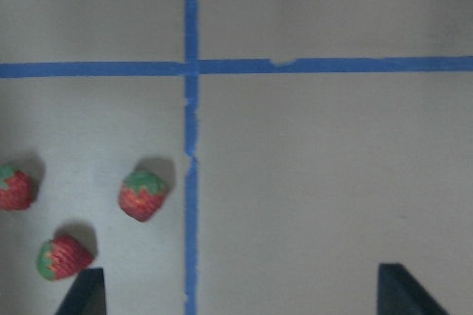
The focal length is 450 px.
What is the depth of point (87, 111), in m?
0.315
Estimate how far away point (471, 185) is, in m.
0.311
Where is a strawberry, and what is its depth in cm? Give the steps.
Location: (144, 191)
Edge pixels: (125, 212), (157, 176)
Apparent size = √((157 − 125)² + (212 − 176)²) = 48 px
Real size ≈ 3.2 cm
Depth = focal length × real size / apparent size = 450 × 3.2 / 48 = 30.0 cm
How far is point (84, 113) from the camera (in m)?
0.315
